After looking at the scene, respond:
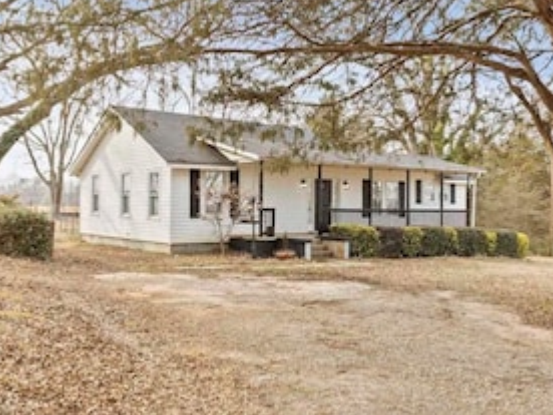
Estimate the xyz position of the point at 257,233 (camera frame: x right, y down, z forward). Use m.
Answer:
(-0.52, 0.79, 20.97)

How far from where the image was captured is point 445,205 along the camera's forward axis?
26.2 metres

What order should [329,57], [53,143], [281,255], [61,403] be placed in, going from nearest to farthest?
[61,403] → [329,57] → [281,255] → [53,143]

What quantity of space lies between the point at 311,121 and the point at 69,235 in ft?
63.0

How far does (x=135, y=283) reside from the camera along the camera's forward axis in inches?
519

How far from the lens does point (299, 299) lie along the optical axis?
37.5 feet

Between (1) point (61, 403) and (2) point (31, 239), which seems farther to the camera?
(2) point (31, 239)

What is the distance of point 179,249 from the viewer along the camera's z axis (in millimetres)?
20082

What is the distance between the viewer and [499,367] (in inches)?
264

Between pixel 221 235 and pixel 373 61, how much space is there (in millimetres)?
11384

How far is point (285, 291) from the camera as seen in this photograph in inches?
489

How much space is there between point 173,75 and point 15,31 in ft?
5.78

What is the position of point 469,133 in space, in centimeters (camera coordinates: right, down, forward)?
(365, -139, 1251)

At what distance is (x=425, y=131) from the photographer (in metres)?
12.1

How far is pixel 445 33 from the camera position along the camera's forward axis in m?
9.92

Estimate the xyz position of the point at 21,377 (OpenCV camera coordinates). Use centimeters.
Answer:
(-192, 129, 539)

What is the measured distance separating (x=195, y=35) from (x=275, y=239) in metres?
13.5

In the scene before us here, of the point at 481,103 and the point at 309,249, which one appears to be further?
the point at 309,249

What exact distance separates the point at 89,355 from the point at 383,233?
15609mm

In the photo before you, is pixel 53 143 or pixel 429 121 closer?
pixel 429 121

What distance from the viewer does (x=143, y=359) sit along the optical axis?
6.85 meters

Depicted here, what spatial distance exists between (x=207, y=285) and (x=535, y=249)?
1992 centimetres

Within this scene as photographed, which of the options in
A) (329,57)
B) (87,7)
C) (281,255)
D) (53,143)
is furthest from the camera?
(53,143)
